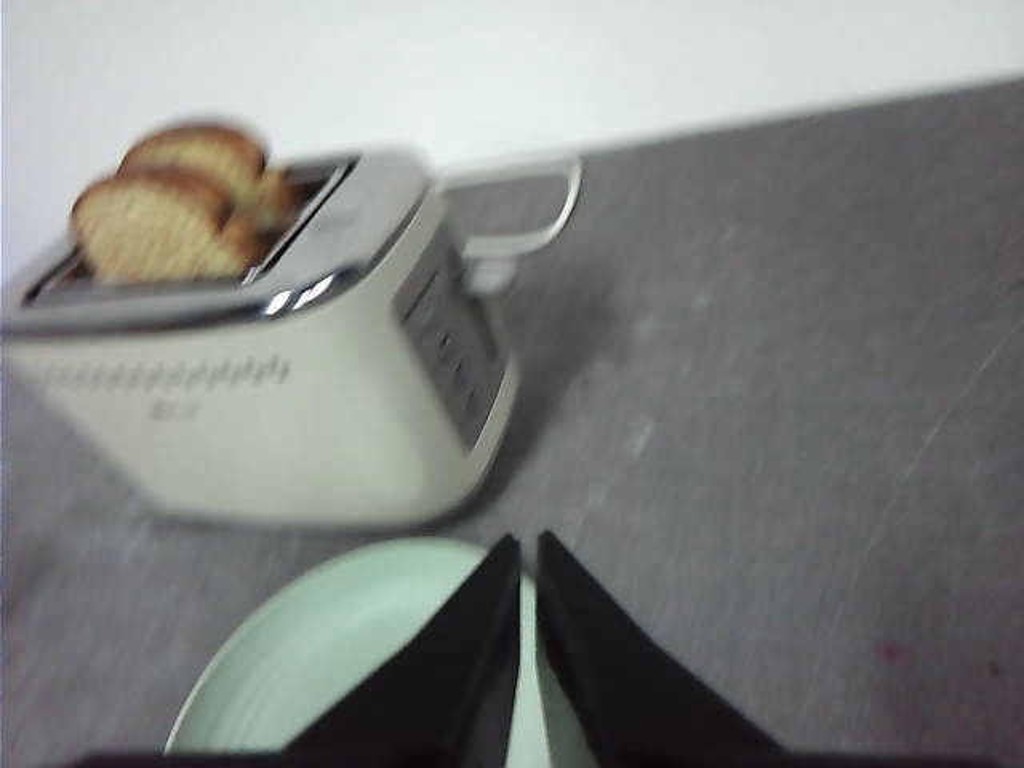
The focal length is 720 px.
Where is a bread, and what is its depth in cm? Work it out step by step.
Position in the image: (148, 224)
Endpoints: (74, 228), (248, 220)
Size in the image = sqrt((248 - 74)^2 + (228 - 220)^2) = 174 px
Real size: about 8.6 cm
Distance from the camera = focal length * real size / size in the image = 720 * 8.6 / 174 = 35.6 cm
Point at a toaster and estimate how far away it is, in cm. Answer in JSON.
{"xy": [328, 388], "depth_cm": 33.1}
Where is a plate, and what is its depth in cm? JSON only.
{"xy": [346, 615], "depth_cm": 38.1}
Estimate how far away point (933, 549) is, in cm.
33.0
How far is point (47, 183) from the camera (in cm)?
90.6
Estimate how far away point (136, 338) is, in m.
0.33
